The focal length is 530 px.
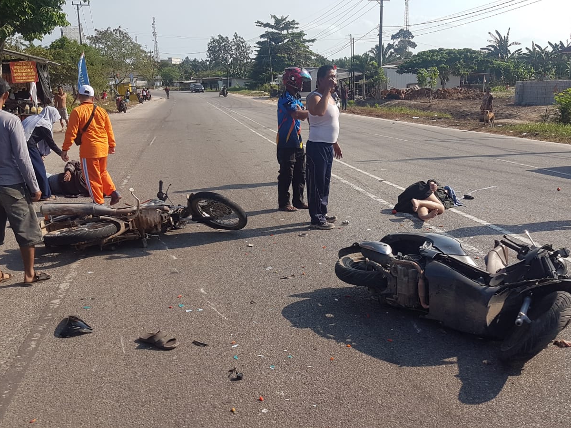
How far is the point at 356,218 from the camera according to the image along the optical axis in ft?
23.6

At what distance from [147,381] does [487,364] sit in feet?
7.11

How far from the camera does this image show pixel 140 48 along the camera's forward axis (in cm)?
6320

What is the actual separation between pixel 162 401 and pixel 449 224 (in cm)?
485

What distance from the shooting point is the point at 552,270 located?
3.51 metres

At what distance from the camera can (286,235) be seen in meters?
6.51

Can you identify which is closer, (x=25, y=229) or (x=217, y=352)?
(x=217, y=352)

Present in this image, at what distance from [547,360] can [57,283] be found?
4.21 m

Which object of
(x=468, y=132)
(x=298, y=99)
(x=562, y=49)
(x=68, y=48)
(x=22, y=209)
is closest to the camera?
(x=22, y=209)

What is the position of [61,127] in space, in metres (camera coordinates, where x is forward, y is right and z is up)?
(22.40, -9.29, 3.58)

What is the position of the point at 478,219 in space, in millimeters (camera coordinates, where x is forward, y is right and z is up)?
(7085, 2619, -81)

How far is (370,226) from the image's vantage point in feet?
22.3

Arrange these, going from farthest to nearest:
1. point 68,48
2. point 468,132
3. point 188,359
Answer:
point 68,48
point 468,132
point 188,359

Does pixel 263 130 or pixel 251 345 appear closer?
pixel 251 345

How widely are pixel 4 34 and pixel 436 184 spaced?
1563 cm

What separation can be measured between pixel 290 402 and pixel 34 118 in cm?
591

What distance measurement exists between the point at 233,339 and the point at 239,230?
3.02 m

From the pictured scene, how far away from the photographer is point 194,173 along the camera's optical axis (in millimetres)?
11422

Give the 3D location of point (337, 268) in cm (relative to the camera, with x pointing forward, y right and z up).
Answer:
(442, 43, -45)

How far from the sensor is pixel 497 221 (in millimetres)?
6975

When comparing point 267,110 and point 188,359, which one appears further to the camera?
point 267,110

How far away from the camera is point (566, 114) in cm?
2154

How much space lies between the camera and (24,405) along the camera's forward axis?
10.2ft
